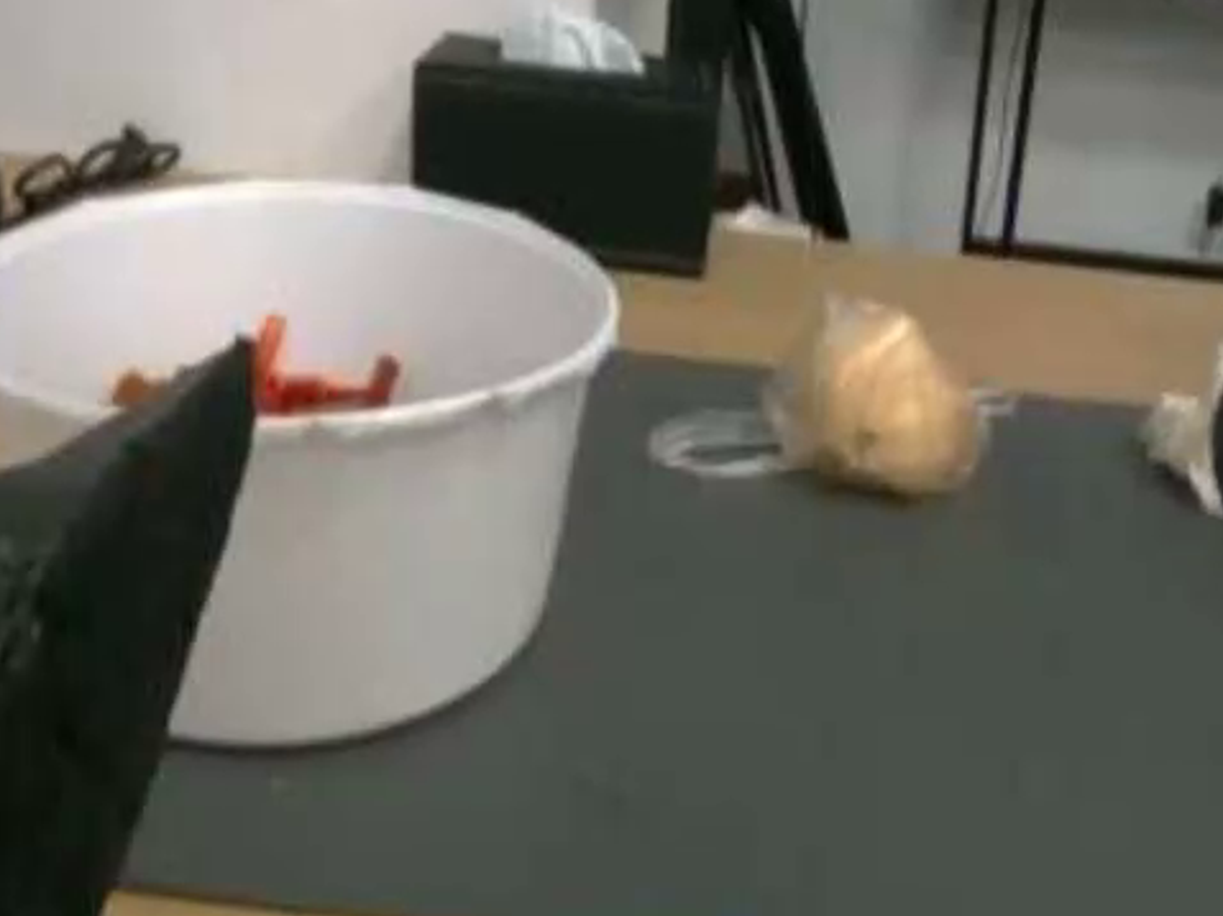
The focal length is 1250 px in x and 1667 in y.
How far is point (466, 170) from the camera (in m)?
0.809
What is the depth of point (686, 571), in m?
0.503
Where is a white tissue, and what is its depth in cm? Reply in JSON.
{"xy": [553, 37], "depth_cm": 84.3}
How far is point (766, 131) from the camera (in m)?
2.849
